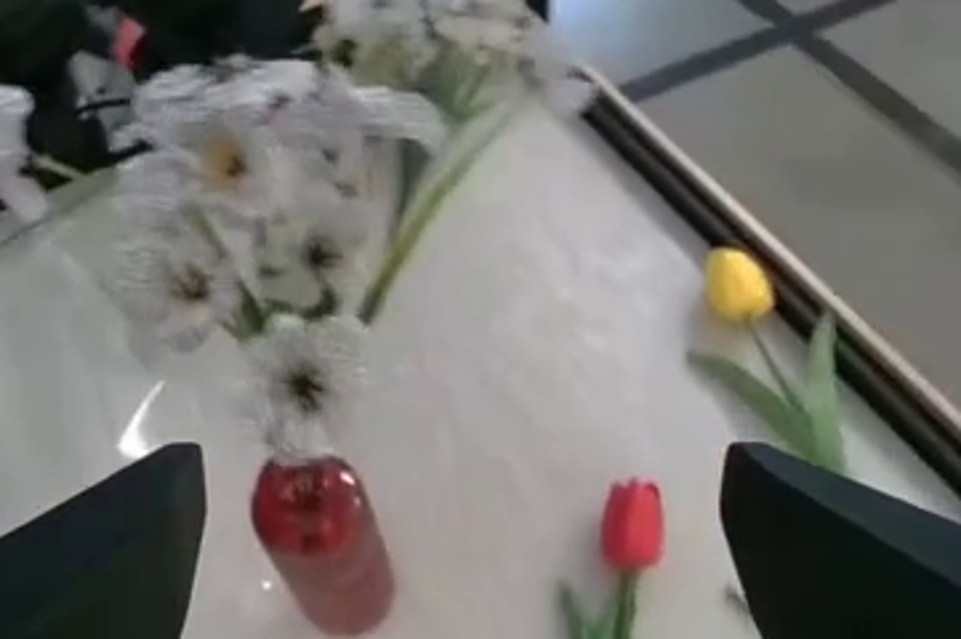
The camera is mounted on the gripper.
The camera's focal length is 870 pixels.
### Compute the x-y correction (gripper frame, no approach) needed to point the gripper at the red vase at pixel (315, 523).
4.9 cm to the left, 14.6 cm down

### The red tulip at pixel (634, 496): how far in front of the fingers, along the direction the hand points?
~29.9 cm

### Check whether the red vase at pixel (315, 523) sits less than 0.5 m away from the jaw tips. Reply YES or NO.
YES

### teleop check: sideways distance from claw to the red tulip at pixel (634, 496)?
11.0 cm to the right

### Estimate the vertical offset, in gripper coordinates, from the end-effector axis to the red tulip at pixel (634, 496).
17.9 cm down

